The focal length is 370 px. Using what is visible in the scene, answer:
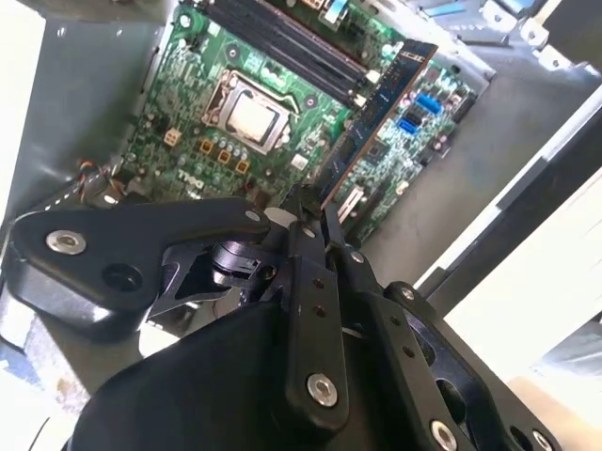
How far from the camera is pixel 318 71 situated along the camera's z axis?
12.00 inches

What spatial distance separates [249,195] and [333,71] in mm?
138

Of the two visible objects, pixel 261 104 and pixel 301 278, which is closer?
pixel 301 278

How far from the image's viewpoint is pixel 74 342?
6.4cm

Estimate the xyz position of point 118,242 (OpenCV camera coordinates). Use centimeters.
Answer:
(-3.7, 0.4, 7.5)

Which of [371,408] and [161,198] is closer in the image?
[371,408]

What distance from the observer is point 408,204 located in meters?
0.342

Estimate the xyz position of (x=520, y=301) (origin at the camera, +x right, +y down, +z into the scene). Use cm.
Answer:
(25.3, 8.8, 42.3)

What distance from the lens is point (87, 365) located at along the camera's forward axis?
62 mm

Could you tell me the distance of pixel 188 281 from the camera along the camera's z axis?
0.099m

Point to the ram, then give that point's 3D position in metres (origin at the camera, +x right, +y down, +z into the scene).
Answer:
[382,104], at (0.032, -0.047, 0.144)

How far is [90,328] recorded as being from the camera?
64mm

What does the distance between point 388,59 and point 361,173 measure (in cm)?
10.0

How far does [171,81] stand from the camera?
1.047 ft

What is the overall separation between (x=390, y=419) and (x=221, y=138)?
308 mm

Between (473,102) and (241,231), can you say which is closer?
(241,231)

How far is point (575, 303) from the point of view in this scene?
1.384ft

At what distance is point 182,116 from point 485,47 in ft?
0.810
